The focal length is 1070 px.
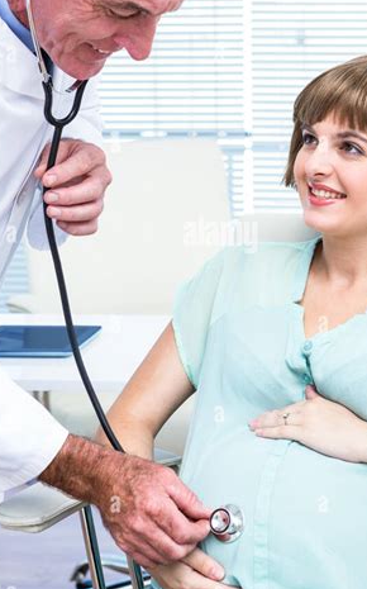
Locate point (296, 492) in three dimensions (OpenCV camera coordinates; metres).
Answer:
(0.13, 0.23, 1.25)

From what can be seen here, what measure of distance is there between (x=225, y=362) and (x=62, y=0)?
1.67 ft

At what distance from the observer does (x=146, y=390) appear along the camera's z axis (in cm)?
144

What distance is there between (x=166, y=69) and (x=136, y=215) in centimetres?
179

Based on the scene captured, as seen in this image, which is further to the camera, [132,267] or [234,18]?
[234,18]

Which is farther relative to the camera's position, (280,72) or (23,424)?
(280,72)

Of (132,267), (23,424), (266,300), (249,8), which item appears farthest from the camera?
(249,8)

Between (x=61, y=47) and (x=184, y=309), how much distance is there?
0.43m

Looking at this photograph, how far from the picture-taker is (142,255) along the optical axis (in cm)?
274

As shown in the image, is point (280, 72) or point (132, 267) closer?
point (132, 267)

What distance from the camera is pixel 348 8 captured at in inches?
167

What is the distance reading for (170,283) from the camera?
2710 millimetres

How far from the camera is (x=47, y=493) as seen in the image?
1423 millimetres

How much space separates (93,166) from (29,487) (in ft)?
1.53

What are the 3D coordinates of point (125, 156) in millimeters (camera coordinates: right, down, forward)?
(-148, -355, 2762)

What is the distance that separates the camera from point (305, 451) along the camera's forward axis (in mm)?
1279

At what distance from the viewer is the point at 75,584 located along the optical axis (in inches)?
103

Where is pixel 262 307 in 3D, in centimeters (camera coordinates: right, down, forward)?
(10, 2, 141)

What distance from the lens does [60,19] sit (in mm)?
1147

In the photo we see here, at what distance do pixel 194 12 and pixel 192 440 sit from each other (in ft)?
10.6

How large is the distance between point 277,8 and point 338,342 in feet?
10.5

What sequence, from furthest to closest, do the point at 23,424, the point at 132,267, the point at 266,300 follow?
the point at 132,267 > the point at 266,300 > the point at 23,424

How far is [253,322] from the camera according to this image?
1.40 meters
